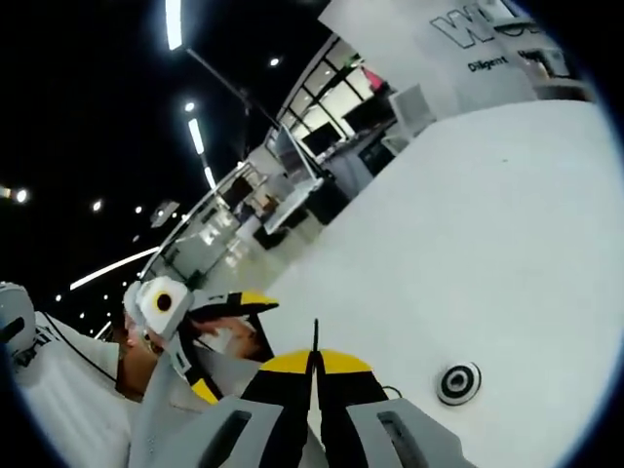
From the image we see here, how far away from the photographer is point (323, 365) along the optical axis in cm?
8.6

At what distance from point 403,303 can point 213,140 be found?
4305mm

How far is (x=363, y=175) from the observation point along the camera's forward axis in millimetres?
2080

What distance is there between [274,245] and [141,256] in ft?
12.088

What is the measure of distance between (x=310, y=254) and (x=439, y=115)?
1761 mm

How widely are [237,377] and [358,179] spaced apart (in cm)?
216.0

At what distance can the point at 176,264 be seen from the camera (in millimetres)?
4441

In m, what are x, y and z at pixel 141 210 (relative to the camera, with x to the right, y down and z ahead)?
(-3.630, -0.785, 3.138)

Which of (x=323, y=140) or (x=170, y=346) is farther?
(x=323, y=140)

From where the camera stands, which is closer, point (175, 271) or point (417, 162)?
point (417, 162)

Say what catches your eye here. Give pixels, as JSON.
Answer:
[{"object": "ring", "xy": [316, 335]}]

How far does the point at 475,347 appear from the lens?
139mm

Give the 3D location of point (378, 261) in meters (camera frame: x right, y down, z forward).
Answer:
(0.114, 0.026, 0.355)

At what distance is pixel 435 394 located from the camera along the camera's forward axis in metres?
0.134

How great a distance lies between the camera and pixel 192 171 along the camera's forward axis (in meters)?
3.667

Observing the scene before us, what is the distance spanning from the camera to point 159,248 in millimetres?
4179

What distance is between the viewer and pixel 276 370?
7.6cm

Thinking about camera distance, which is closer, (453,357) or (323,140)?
(453,357)
